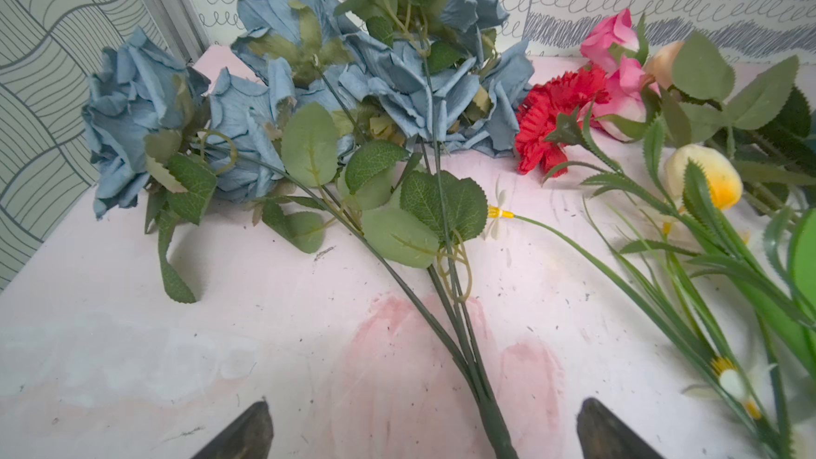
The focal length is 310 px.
How far apart are the jaw tips and the pink flower at (612, 31)?
Answer: Right now, the pink flower at (612, 31) is 34.9 centimeters from the gripper tips.
What would it take, sideways and vertically, for the arm to point at the red carnation at (553, 99)?
Answer: Relative to where the gripper currently aims, the red carnation at (553, 99) lies 8.3 centimeters right and 7.4 centimeters up.
if the hand moves 7 centimeters straight ahead, does it still fall short of the red carnation at (553, 99)
(Y/N)
Answer: Y
